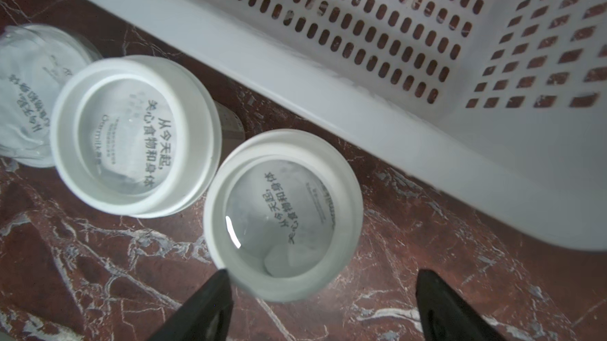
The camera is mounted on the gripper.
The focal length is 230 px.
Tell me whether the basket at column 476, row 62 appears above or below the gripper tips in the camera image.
The basket at column 476, row 62 appears above the gripper tips in the camera image.

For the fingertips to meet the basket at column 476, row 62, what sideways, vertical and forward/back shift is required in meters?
0.10 m right, 0.07 m up and 0.10 m forward from the fingertips.

